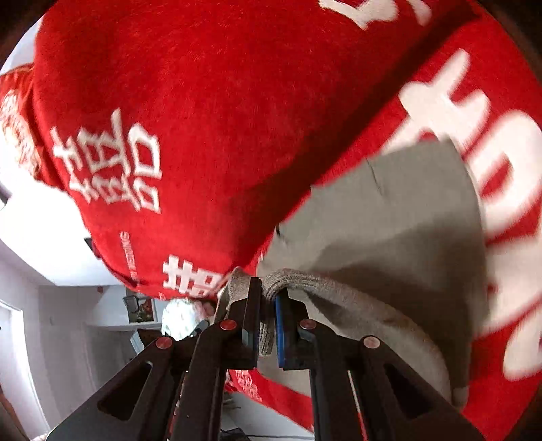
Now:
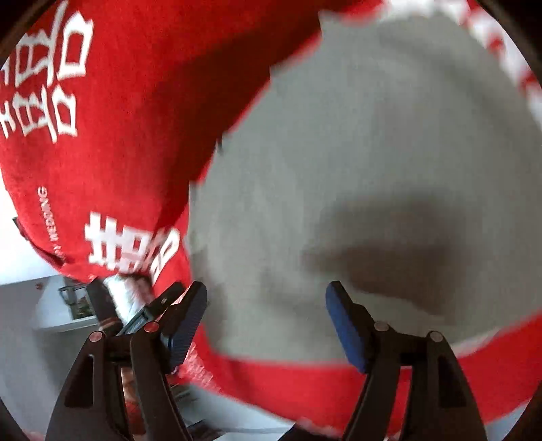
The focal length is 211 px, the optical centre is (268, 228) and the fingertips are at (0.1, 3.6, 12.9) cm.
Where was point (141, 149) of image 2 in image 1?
[216, 227]
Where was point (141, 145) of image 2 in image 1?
[216, 225]
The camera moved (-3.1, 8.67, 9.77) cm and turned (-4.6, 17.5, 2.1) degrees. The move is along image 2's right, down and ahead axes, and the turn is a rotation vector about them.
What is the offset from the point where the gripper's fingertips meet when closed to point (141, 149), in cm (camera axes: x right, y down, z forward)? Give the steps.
Same point in image 1: (216, 227)
Lens distortion: too large to triangulate
Depth ≈ 24.4 cm
Right of the camera ≈ -18.1 cm
Down from the camera ≈ -11.2 cm
Offset = (right, down, depth) - fingertips = (-18.1, -11.2, 24.4) - (0.1, 3.6, 12.9) = (-18.2, -14.8, 11.5) cm
If I closed now, would that point be between the fingertips? no
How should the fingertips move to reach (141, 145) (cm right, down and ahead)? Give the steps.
Same point in image 1: (216, 225)
Lens distortion: too large to triangulate
Depth ≈ 23.7 cm
Right of the camera ≈ -17.8 cm
Down from the camera ≈ -11.7 cm
Offset = (right, down, depth) - fingertips = (-17.8, -11.7, 23.7) - (0.1, 3.6, 12.9) = (-17.9, -15.3, 10.8) cm
If I closed now, would that point be between the fingertips? no
